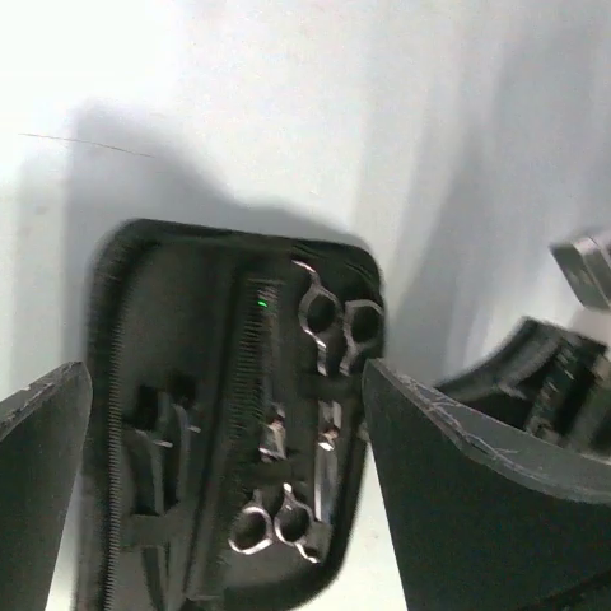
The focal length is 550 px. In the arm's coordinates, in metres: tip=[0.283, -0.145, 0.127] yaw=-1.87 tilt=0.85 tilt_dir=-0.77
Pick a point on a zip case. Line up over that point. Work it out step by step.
Zip case: at (236, 317)
Where the gripper would land: (131, 327)
Gap right in the image ≈ 0.055 m
Gap up in the image ≈ -0.003 m
Image right, in the arm's axes = (cos(yaw), sin(yaw)) = (cos(-1.87), sin(-1.87)) = (-0.295, -0.956)
Image up, in the arm's axes = (-sin(yaw), cos(yaw)) = (0.956, -0.295)
Move = gap right × image right + gap up × image up = 0.055 × (-0.295, -0.956) + (-0.003) × (0.956, -0.295) = (-0.019, -0.052) m
Goal = tip + move = (0.283, -0.145) + (-0.019, -0.052) = (0.264, -0.197) m
Distance to move = √((-0.019)² + (-0.052)²) = 0.055 m
Lined up to begin with (within 0.02 m)? 0.055 ≥ 0.02, so no
